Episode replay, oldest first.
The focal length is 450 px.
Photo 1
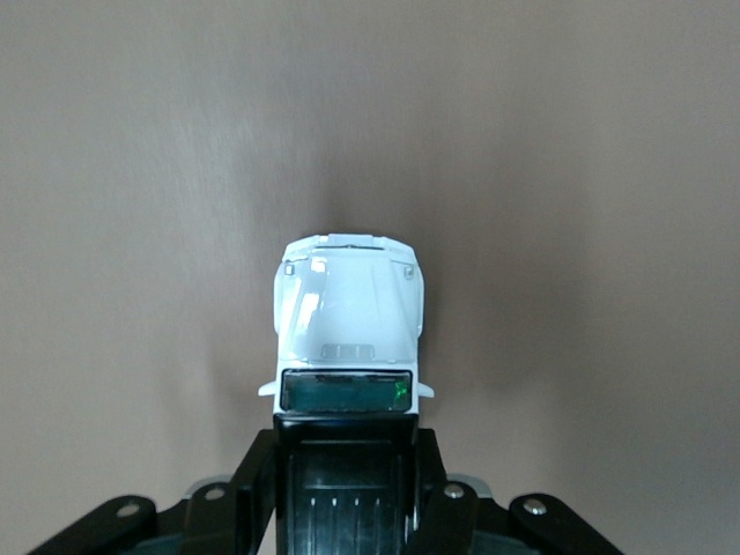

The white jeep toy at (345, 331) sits 14 centimetres from the camera.
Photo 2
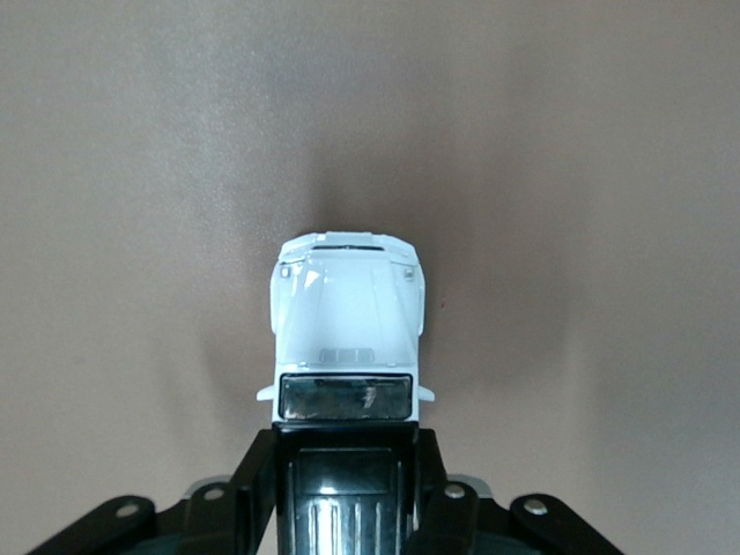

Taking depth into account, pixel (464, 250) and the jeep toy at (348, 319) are 6 centimetres apart.
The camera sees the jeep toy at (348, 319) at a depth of 14 centimetres.
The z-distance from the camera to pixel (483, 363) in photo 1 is 18 centimetres.
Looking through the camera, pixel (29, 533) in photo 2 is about 18 centimetres away.
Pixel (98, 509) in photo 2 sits 11 centimetres from the camera.
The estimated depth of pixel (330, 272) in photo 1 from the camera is 14 centimetres.
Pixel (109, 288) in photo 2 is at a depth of 16 centimetres.
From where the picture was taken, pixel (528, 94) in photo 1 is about 17 centimetres away.
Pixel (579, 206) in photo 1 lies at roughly 18 centimetres from the camera.
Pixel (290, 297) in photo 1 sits 14 centimetres from the camera.
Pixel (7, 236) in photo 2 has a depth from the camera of 16 centimetres.
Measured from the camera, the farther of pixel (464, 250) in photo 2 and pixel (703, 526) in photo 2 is pixel (703, 526) in photo 2.
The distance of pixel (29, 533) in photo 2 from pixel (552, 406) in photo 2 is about 22 centimetres.
